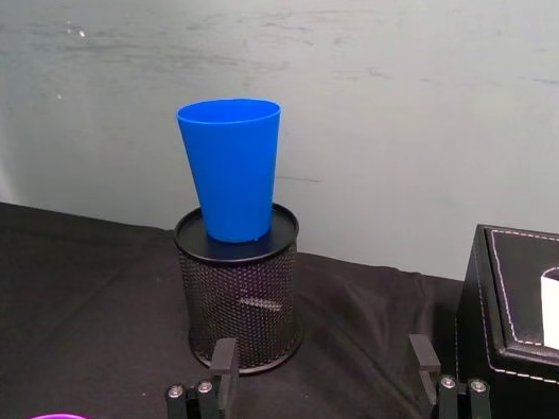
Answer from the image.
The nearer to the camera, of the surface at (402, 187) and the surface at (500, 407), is the surface at (500, 407).
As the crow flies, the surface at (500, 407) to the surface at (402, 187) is 511 mm.
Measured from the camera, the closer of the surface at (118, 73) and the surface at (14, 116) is the surface at (118, 73).
